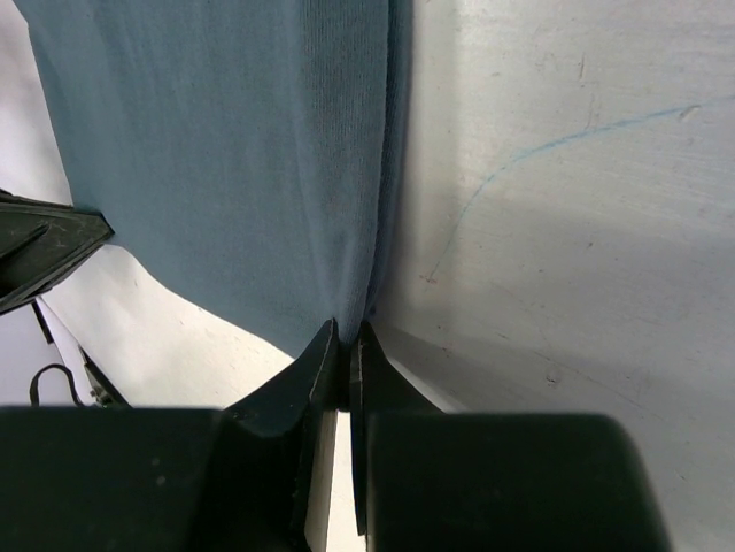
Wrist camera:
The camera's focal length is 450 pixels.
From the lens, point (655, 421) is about 95 mm away.
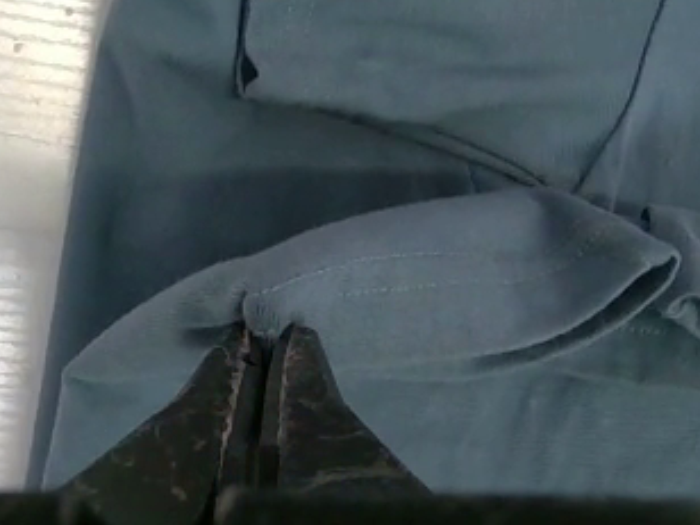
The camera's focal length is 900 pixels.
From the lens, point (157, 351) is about 173 mm away.
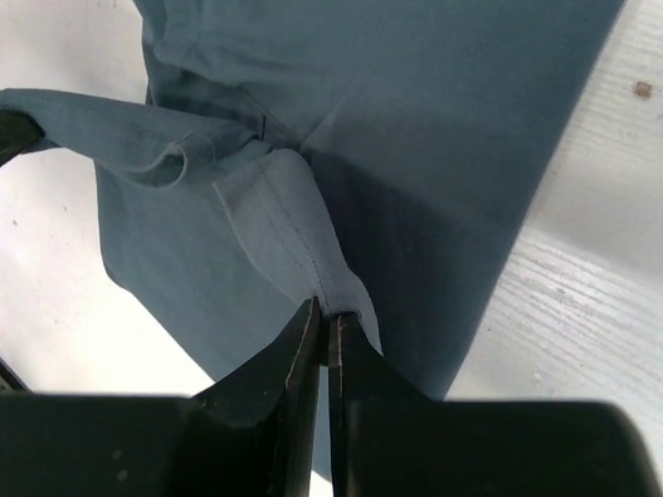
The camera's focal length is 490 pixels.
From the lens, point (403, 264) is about 234 mm away.
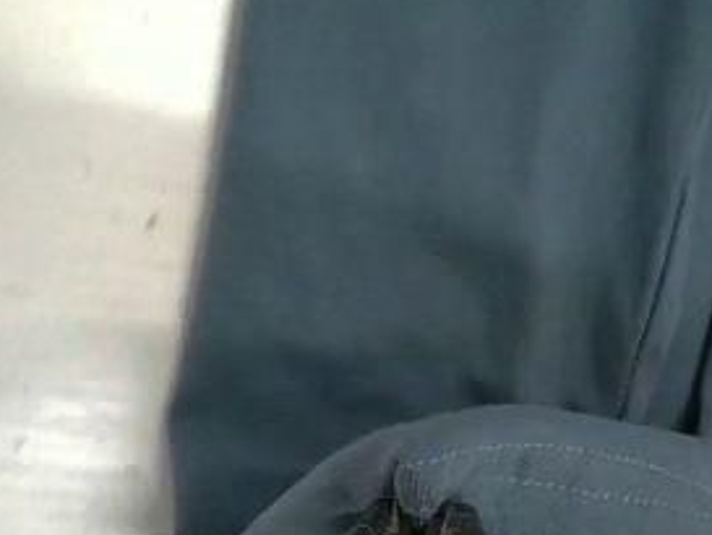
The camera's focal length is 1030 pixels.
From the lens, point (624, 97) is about 247 mm away.
